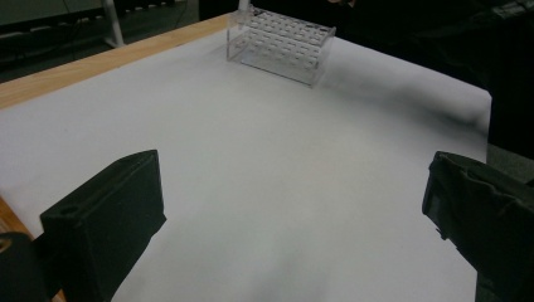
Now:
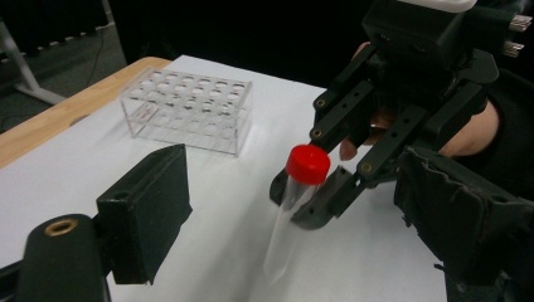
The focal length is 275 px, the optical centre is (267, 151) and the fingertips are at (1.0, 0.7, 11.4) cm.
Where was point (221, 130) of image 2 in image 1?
[304, 61]
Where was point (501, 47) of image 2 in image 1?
out of view
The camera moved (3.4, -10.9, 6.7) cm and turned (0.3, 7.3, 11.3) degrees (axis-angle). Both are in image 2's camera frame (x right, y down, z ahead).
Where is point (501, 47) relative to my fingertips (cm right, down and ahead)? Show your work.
Same point in image 1: out of view, so can't triangulate
Depth ≈ 13.0 cm
Right of the camera ≈ 11.2 cm
Down from the camera ≈ -5.0 cm
Offset = (right, down, depth) - fingertips = (11.2, -5.0, 13.0) - (1.0, 0.7, 11.4) = (10.2, -5.7, 1.6) cm
Between the fingers? no
